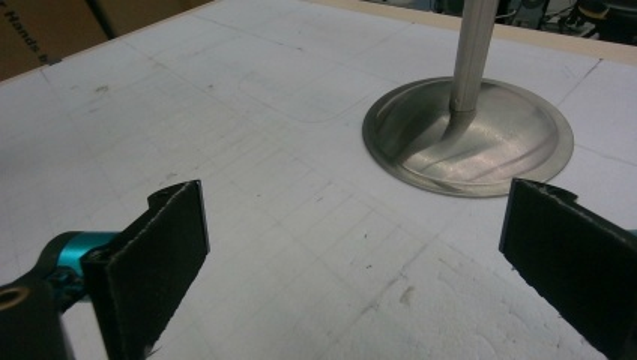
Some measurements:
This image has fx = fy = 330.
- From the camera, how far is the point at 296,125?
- Roughly 28.4cm
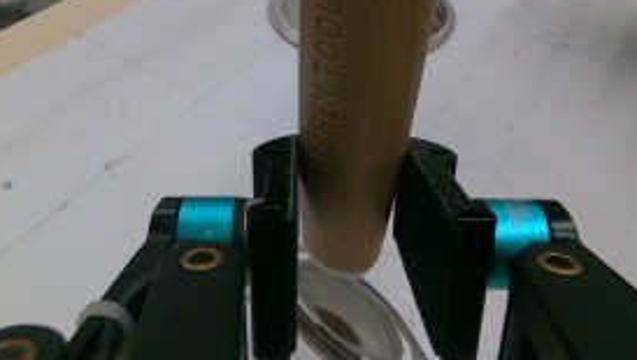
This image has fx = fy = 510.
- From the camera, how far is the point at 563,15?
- Roughly 41.7cm
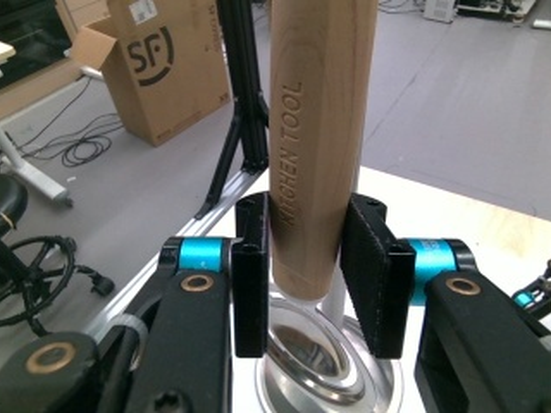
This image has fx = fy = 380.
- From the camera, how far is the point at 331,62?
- Roughly 7.7cm
